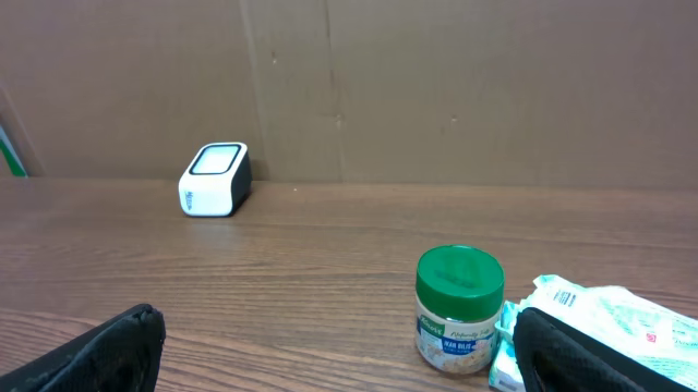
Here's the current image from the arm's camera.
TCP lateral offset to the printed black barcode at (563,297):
right: 0.163 meters
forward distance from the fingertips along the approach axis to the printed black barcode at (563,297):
0.138 meters
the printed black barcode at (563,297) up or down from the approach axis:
down
